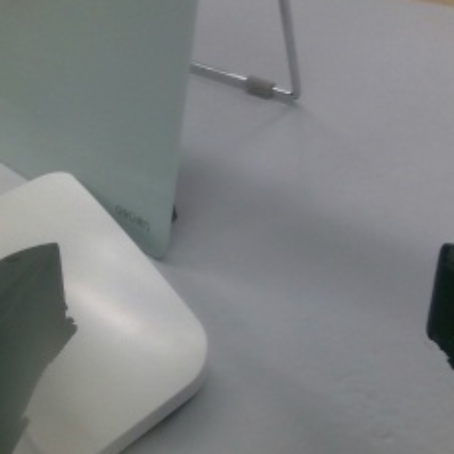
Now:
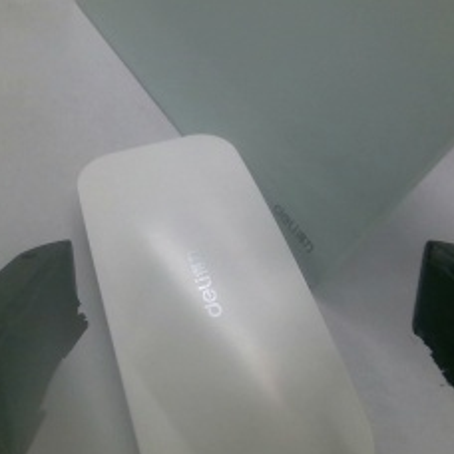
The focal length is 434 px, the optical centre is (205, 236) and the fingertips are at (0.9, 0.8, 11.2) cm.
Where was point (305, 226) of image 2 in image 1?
[138, 211]
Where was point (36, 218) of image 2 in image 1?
out of view
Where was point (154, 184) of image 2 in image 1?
[8, 218]
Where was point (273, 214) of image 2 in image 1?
[113, 214]
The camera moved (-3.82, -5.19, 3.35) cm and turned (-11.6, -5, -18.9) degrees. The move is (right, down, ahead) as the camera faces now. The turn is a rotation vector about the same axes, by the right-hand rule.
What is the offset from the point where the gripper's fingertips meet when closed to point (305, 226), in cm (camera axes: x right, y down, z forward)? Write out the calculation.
In image 1: (138, 211)
Lens distortion: small
Without the rotation = (138, 211) rotated by (11.6, 5, 18.9) degrees = (201, 108)
Shift in y = 108 - 226 = -118 px
Pixels from centre = 108 - 236 = -128 px
Depth = (focal length · move down - pixels from centre · move ahead) / shift = (434 · (-5.19) - (-128) · 3.35) / (-118) = (-2252.46 - (-428.8)) / (-118) = -1823.66 / (-118) = 15.5 cm
Right of the camera = (x - centre x) · depth / focal length = (305 - 205) · 15.5 / 434 = 3.6 cm
Down from the camera = (y - centre y) · depth / focal length = (226 - 236) · 15.5 / 434 = -0.4 cm
From the fingertips = (right, down, depth) - fingertips = (3.6, -0.4, 15.5) - (0.9, 0.8, 11.2) = (2.7, -1.2, 4.3) cm
Between the fingers? no
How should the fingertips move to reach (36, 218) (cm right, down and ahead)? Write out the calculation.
In image 1: out of view, so can't triangulate
Estimated depth ≈ 17.4 cm
Right of the camera = (x - centre x) · depth / focal length = (36 - 205) · 17.4 / 434 = -6.8 cm
Down from the camera = (y - centre y) · depth / focal length = (218 - 236) · 17.4 / 434 = -0.7 cm
From the fingertips = (right, down, depth) - fingertips = (-6.8, -0.7, 17.4) - (0.9, 0.8, 11.2) = (-7.7, -1.5, 6.2) cm
Between the fingers? no
